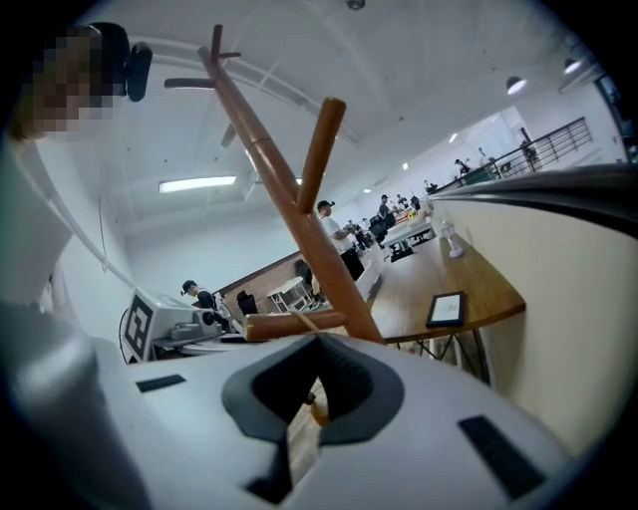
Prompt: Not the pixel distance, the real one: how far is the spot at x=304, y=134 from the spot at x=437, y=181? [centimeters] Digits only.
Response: 427.0

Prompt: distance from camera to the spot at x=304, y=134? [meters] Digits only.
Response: 2.670

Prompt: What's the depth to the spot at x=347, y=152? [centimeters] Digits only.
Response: 390.1

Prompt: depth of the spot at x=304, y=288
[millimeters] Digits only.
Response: 3740

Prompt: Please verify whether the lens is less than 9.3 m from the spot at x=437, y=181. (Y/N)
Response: Y

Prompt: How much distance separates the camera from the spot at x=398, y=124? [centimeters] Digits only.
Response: 310.6

